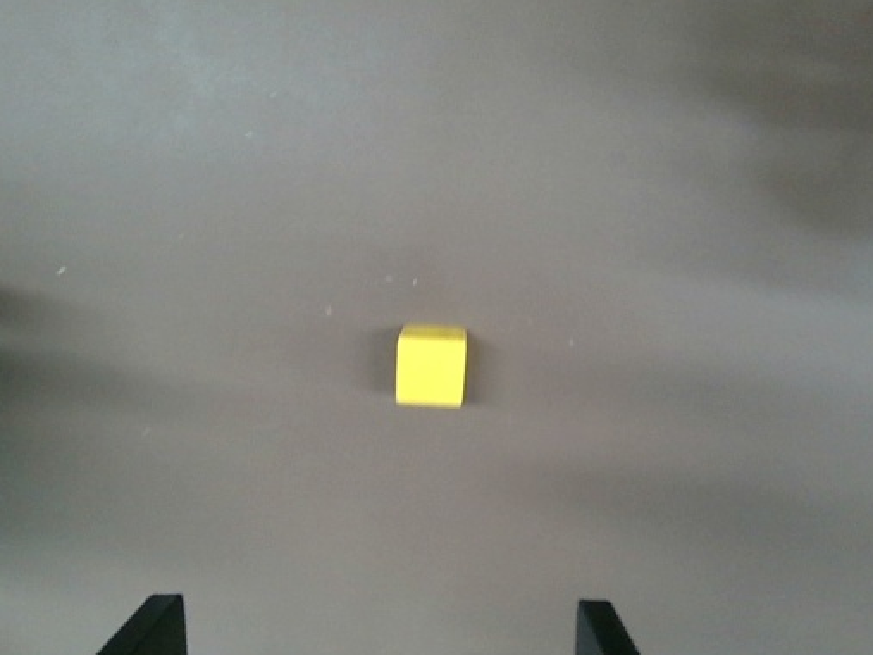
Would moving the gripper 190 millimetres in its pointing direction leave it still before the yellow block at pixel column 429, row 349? yes
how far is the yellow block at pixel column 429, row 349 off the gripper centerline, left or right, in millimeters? right: 13 millimetres
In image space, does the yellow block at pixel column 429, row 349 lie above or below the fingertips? above
